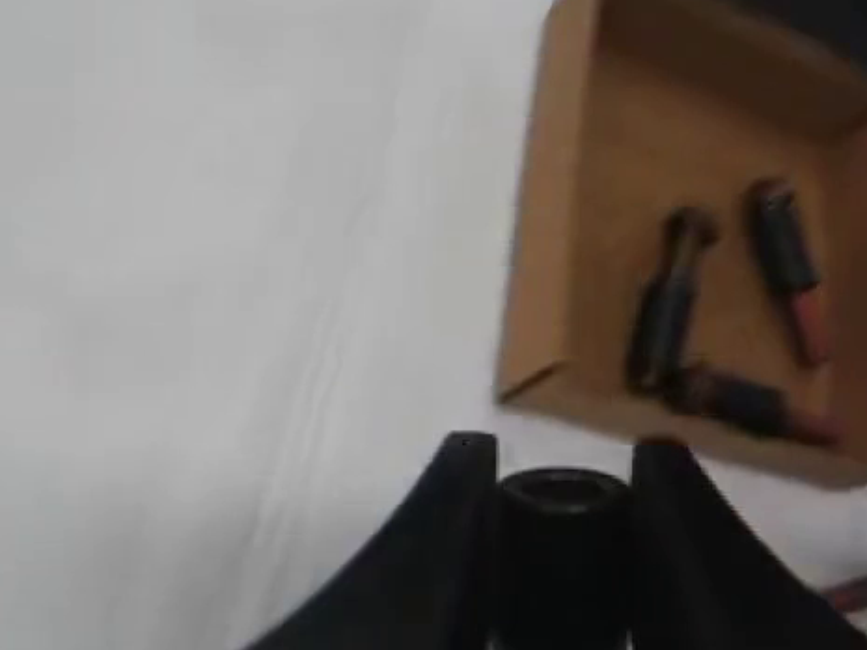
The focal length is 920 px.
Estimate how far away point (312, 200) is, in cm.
28.8
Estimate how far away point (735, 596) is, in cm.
8.0
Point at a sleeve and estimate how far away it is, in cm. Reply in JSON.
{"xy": [560, 595], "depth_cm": 10.4}
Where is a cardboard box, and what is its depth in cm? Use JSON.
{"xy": [543, 183], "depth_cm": 30.1}
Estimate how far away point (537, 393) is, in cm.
27.7
